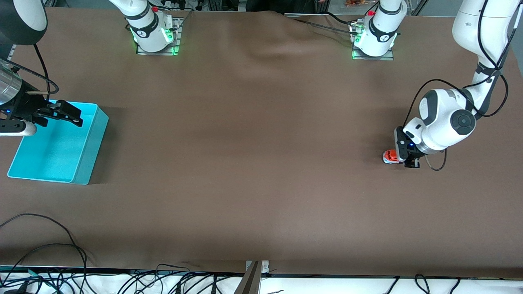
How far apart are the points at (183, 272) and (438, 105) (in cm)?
99.1
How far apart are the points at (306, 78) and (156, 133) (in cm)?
70.1
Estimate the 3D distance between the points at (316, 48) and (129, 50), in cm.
87.4
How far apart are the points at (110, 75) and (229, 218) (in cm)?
84.7
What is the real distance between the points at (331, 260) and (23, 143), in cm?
124.7
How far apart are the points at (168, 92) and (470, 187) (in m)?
1.312
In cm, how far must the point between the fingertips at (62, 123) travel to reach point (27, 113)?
12.8
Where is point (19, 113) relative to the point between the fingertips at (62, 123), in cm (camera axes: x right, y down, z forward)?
0.9, -0.8, -13.5
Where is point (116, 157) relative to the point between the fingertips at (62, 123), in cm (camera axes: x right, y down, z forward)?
-7.2, 10.4, 39.0
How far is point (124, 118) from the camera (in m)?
1.149
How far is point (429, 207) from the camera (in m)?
1.027
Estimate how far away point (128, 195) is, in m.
1.042
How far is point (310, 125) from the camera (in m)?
1.134
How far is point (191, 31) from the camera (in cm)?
129.0
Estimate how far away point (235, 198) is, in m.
1.036
